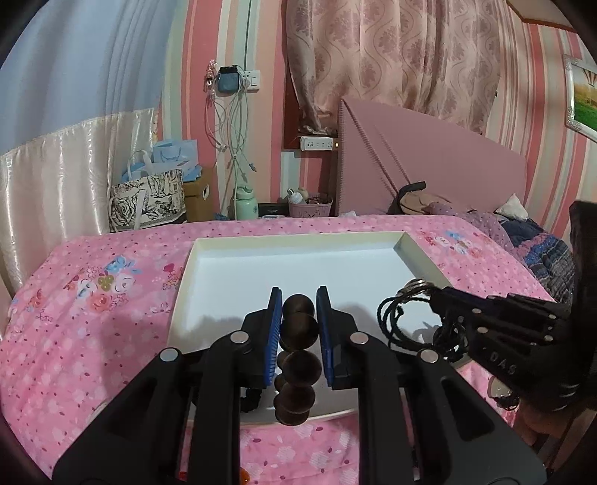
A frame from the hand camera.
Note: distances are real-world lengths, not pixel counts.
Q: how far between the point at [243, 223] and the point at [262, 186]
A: 681 millimeters.
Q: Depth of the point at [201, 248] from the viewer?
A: 309 millimeters.
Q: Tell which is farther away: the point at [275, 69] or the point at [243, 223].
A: The point at [275, 69].
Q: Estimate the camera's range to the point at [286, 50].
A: 730 millimeters.
